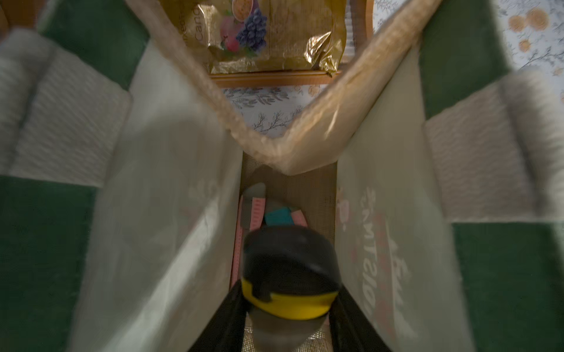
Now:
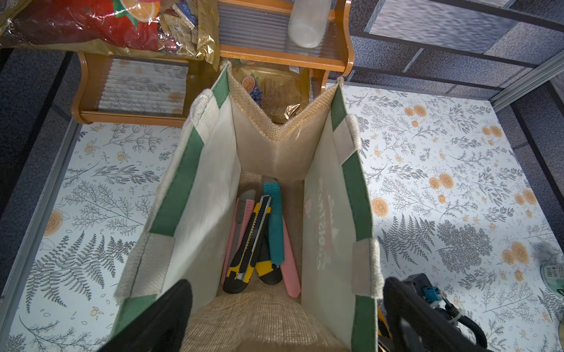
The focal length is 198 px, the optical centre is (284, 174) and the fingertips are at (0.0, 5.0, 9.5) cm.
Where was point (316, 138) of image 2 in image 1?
[365, 107]
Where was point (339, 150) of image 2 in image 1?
[448, 176]
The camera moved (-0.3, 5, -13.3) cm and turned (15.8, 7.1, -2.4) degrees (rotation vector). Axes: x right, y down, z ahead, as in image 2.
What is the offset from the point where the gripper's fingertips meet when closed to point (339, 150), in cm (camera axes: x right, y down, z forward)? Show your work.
In image 1: (448, 176)
Lens distortion: small
With the camera's turn undone = (448, 176) rotated by (-15.8, -7.1, 2.4) degrees = (415, 236)
Shift in y = 236 - 150 = 86 px
Pixels from centre = 236 - 174 = 62 px
Depth = (focal length × move down - pixels from centre × move ahead) / shift = (198 × 5 - 62 × (-13.3)) / 86 = (990 - (-824.6)) / 86 = 1814.6 / 86 = 21.1 cm
Right of the camera = (x - centre x) × depth / focal length = (339 - 284) × 21.1 / 198 = 5.9 cm
Down from the camera = (y - centre y) × depth / focal length = (150 - 174) × 21.1 / 198 = -2.6 cm
From the fingertips = (right, down, depth) - fingertips = (5.9, -2.6, 21.1) - (0.0, 5.0, 9.5) = (5.9, -7.6, 11.6) cm
Would the fingertips close on that exact spot? no
